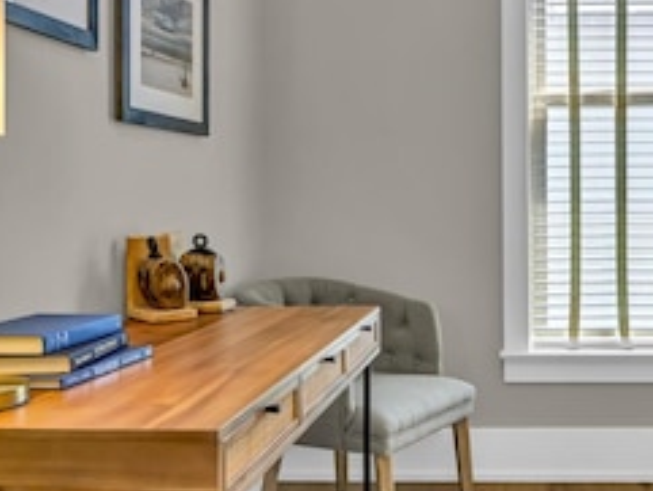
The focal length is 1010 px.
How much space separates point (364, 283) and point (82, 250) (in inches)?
63.3

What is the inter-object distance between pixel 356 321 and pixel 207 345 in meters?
0.44

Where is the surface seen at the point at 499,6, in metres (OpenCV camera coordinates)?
(0.63, -0.87, 3.62)

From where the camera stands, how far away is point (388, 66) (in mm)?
3714

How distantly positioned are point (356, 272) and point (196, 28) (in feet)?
3.79

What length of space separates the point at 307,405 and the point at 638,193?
209cm

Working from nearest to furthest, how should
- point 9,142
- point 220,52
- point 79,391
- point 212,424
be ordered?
point 212,424 < point 79,391 < point 9,142 < point 220,52

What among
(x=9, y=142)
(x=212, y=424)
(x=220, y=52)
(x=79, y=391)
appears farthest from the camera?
(x=220, y=52)

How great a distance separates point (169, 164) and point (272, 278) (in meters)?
1.01

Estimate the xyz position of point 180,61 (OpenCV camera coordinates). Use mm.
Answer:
(-394, -513, 2896)

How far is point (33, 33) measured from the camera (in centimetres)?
209

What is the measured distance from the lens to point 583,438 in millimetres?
3636

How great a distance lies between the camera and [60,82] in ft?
7.27

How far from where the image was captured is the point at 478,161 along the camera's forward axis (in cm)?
367

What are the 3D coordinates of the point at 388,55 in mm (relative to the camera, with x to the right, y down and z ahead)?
(232, -698, 3714)

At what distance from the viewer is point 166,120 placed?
9.10 ft

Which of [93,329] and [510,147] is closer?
[93,329]

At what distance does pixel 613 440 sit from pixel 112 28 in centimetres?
226

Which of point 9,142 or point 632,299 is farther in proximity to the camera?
point 632,299

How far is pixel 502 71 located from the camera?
3624 mm

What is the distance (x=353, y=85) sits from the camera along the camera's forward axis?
3.74 meters

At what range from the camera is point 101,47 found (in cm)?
243
